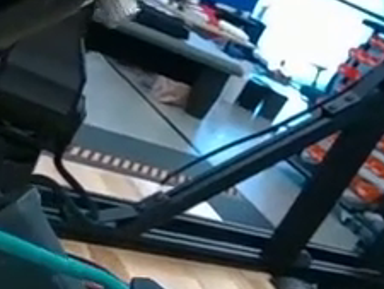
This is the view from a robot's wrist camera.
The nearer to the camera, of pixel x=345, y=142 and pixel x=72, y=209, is pixel x=72, y=209.
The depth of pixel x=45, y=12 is 10.3 cm.
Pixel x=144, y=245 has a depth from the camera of 55.7 cm.
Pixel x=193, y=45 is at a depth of 91.1 cm.
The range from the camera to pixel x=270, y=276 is 67.4 cm.
